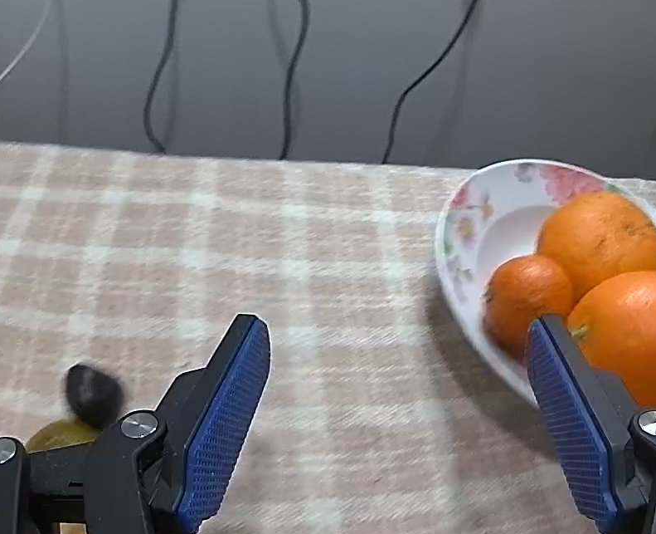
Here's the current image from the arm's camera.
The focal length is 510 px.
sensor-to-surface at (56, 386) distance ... 0.18 m
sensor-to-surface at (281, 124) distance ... 0.48 m
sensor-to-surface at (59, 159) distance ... 0.26 m
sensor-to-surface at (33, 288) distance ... 0.20 m
